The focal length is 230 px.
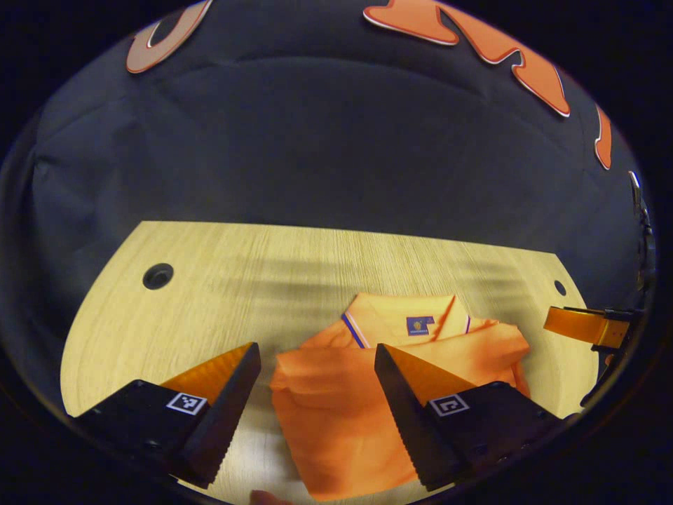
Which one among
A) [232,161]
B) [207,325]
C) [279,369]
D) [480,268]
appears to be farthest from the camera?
[480,268]

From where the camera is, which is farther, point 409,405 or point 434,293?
point 434,293

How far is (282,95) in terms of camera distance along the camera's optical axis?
0.717 ft

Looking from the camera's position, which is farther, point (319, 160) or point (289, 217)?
point (289, 217)

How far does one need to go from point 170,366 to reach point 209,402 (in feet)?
0.630

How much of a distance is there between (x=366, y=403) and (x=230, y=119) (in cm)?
43.7

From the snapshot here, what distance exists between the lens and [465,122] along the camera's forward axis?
226 millimetres

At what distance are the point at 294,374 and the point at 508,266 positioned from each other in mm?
472

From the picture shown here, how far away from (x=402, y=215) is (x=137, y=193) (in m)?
0.556

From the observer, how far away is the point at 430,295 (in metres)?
0.299

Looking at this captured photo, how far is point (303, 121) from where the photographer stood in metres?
0.251

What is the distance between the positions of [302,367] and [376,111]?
1.173 ft

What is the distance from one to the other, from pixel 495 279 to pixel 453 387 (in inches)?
14.34

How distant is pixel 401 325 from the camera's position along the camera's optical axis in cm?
25.9

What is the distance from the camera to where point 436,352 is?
8.75 inches

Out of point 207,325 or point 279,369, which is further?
point 207,325

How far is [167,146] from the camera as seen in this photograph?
26.1 cm

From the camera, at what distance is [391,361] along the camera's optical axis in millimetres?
122

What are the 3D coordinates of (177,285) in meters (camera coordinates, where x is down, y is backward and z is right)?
(0.055, -0.268, -0.233)

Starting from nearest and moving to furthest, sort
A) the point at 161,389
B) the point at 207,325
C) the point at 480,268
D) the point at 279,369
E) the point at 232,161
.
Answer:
the point at 161,389 < the point at 279,369 < the point at 207,325 < the point at 232,161 < the point at 480,268

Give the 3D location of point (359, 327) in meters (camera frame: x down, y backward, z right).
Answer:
(0.099, -0.249, 0.029)

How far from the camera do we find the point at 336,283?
0.314 m

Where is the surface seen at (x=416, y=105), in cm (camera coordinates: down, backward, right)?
(-21.7, -22.0, 11.0)
